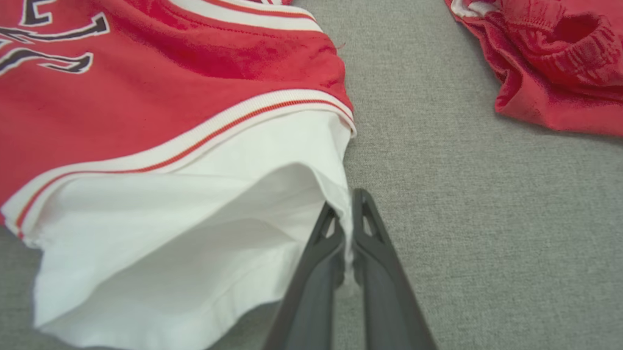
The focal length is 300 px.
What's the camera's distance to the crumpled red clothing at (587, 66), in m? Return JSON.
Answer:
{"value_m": 0.153}
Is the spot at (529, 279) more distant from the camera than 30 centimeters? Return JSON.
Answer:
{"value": false}
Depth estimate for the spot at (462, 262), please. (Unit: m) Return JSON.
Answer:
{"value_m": 0.139}
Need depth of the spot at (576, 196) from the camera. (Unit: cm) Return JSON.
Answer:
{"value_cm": 15.2}
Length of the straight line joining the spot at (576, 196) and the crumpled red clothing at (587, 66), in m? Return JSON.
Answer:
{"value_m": 0.075}
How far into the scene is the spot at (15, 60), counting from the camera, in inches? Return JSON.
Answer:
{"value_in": 6.4}
